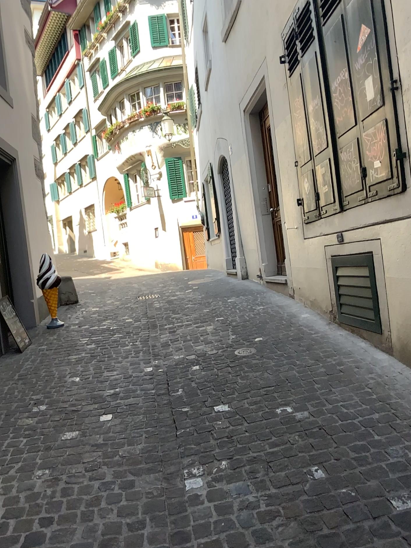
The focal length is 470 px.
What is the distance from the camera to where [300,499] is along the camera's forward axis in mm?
2022

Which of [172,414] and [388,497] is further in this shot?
[172,414]

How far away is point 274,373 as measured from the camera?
11.4ft

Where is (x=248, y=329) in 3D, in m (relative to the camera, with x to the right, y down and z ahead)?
(0.44, 0.56, 4.73)

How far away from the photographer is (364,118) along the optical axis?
11.0 feet

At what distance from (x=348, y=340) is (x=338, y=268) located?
2.17 feet

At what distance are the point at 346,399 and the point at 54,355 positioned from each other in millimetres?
2925

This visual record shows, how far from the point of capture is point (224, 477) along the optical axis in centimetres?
226

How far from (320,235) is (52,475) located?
320 centimetres

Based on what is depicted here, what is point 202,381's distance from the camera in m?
3.49

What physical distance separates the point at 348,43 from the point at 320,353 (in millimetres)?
2345

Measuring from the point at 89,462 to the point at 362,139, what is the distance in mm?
2814

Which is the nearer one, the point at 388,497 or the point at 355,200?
the point at 388,497

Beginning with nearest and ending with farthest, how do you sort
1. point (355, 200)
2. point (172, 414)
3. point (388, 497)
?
point (388, 497)
point (172, 414)
point (355, 200)

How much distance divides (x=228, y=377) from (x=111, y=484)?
1.38 metres

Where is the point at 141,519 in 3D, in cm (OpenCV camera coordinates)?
(-28, 107, 203)

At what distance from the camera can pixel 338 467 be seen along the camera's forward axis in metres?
2.22

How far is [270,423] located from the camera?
2.72 m

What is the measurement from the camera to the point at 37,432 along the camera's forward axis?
2.98m

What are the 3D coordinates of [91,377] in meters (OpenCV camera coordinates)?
(-0.95, 0.86, 3.88)

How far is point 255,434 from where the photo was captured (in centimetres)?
263

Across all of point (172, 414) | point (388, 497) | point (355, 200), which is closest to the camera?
point (388, 497)
